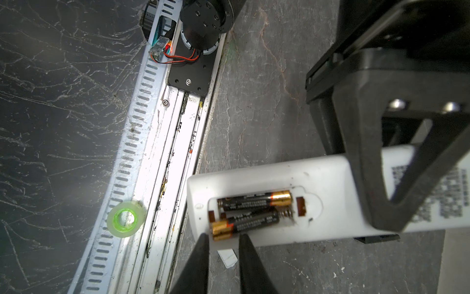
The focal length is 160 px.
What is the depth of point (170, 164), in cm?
29.2
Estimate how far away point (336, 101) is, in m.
0.094
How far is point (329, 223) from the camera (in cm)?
10.0
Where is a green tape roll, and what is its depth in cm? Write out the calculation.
Pixel: (123, 227)
Edges: (114, 207), (137, 230)
Size in the image = sqrt((137 - 114)^2 + (230 - 207)^2) = 33 px
Actual size ≈ 4.9 cm
Distance = focal length * actual size / size in the image = 160 * 4.9 / 33 = 23.8 cm
